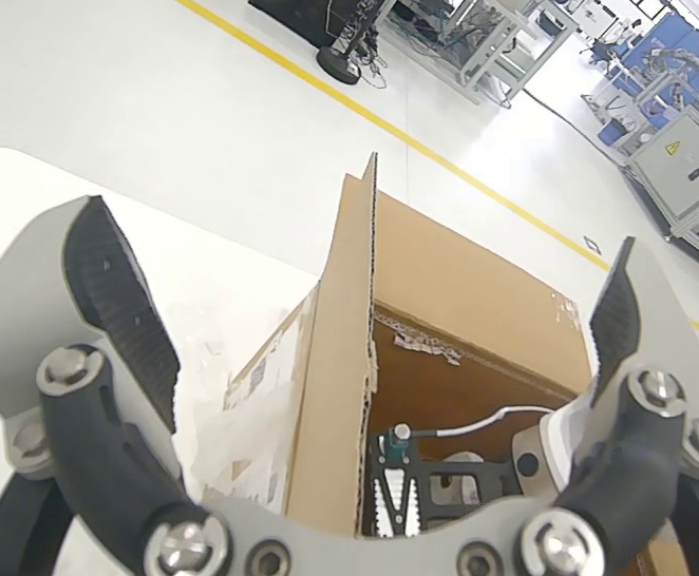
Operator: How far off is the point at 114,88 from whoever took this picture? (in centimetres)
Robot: Close to 154.9cm.
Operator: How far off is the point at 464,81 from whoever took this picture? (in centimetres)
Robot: Close to 363.6cm.
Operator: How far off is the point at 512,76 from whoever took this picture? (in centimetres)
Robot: Close to 383.8cm.
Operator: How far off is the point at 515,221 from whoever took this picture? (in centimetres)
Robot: Close to 267.8cm.
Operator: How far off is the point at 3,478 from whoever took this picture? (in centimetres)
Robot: Close to 34.4cm.
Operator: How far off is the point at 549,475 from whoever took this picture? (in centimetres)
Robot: Close to 33.5cm.
